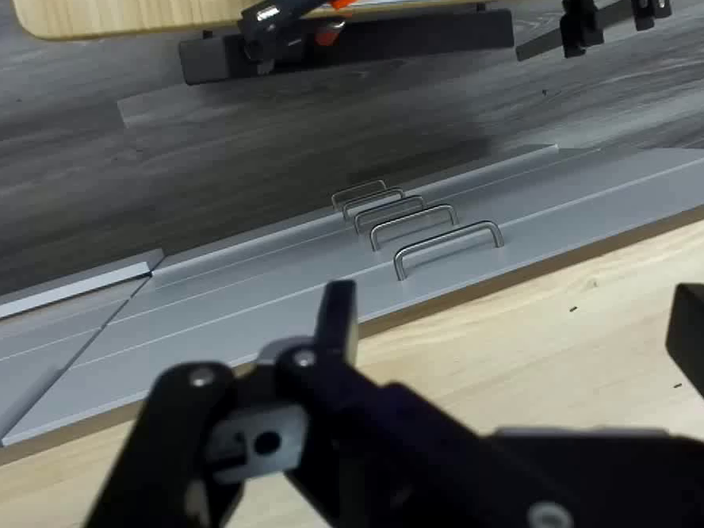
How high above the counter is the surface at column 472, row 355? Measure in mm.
0 millimeters.
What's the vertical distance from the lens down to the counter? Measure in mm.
407 millimeters.
